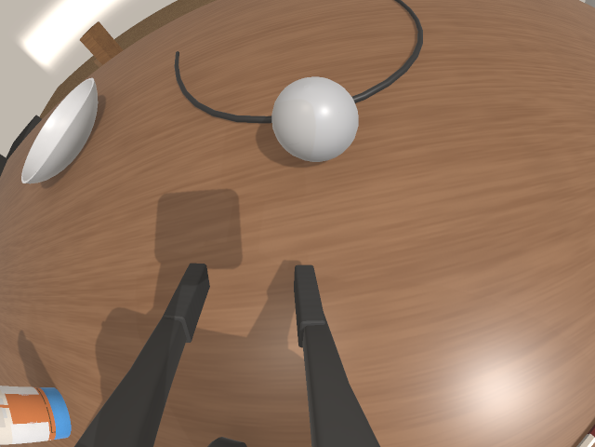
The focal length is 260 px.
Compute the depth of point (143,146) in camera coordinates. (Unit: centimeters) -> Approximately 17.0 cm.
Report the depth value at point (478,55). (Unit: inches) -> Around 5.2 in.
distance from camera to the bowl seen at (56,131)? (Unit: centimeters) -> Approximately 22.2 cm.
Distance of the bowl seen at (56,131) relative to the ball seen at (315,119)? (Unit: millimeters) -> Around 362 mm.
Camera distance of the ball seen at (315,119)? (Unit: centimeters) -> Around 9.4 cm.
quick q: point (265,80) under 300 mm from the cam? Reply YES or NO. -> YES.
